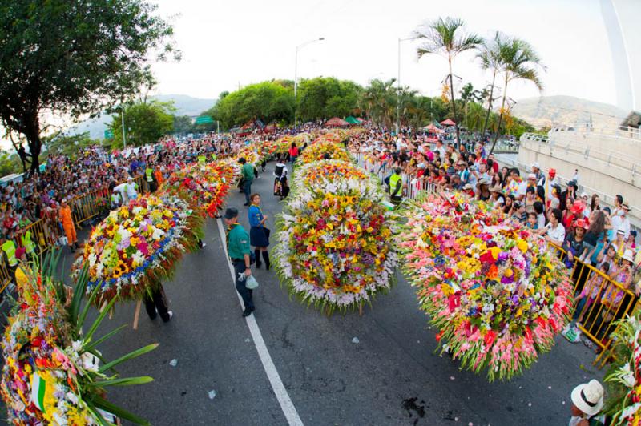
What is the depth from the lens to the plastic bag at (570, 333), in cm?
585.9
